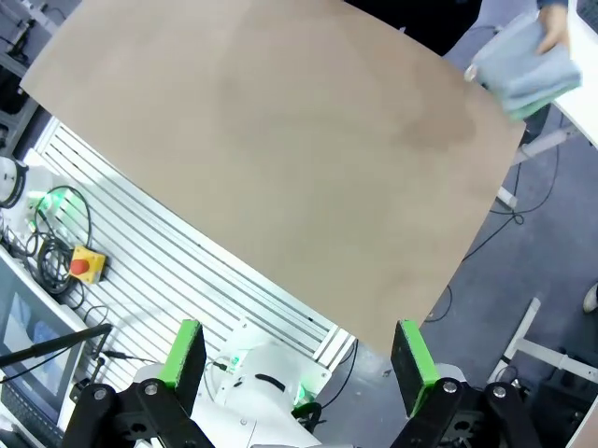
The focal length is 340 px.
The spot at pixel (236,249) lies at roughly 62cm from the camera.
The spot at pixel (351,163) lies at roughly 62cm from the camera.
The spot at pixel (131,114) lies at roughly 64cm from the camera.
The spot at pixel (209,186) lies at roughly 62cm from the camera.
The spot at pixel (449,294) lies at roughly 146cm from the camera.
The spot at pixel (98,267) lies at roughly 72cm from the camera.
